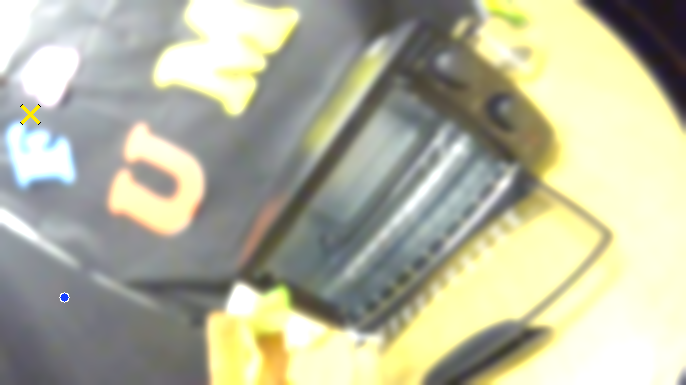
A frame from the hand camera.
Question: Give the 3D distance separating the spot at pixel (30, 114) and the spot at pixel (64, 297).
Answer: 70.0cm

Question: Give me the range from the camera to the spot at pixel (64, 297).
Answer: 64.8cm

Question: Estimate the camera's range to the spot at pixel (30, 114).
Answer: 59.1cm

